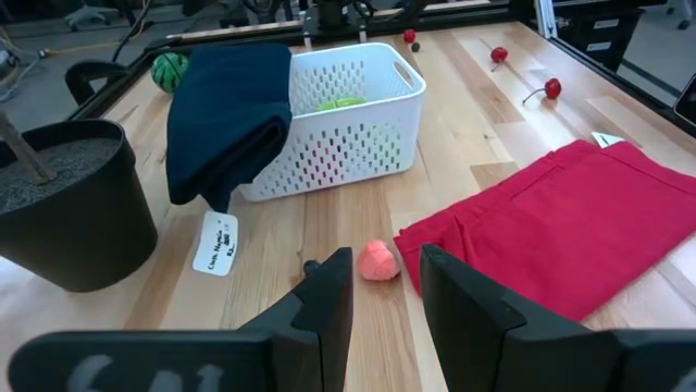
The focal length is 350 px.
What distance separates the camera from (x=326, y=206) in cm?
33.3

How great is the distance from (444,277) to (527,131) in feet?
1.222

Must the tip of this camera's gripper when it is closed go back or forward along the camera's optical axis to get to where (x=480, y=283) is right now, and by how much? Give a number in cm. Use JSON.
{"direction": "back", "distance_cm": 3.2}

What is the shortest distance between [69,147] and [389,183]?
27.9 centimetres

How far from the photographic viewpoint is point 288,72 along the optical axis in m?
0.366

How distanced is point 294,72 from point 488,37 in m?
0.419

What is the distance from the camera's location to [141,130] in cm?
48.6

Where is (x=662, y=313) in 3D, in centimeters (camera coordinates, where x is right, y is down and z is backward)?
(20.2, 7.4, -22.5)

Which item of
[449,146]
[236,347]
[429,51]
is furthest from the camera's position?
[429,51]

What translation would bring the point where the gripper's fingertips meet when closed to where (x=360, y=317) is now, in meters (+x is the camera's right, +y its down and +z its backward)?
(-0.004, 0.062, -0.133)

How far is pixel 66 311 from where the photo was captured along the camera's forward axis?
268 mm

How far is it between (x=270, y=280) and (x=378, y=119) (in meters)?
0.158

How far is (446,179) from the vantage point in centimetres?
34.6

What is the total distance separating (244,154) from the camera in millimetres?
260

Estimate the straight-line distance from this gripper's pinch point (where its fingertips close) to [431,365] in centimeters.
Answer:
13.9

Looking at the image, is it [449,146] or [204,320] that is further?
[449,146]

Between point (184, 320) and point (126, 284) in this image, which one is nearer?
point (184, 320)

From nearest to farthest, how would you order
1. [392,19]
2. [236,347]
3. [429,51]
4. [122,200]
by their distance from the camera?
1. [236,347]
2. [122,200]
3. [429,51]
4. [392,19]

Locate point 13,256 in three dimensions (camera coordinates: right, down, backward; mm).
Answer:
(-225, 38, -232)

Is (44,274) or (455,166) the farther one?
(455,166)

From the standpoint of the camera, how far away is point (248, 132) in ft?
0.832

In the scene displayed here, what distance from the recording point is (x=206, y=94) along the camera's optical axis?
0.325 meters

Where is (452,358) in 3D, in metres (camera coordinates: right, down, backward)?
(0.023, 0.037, -0.080)

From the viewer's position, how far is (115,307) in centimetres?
26.8

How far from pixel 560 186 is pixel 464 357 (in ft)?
0.919

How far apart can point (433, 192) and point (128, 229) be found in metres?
0.261

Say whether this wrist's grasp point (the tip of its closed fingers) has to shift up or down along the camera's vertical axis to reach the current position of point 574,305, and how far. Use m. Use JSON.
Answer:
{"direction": "down", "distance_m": 0.049}
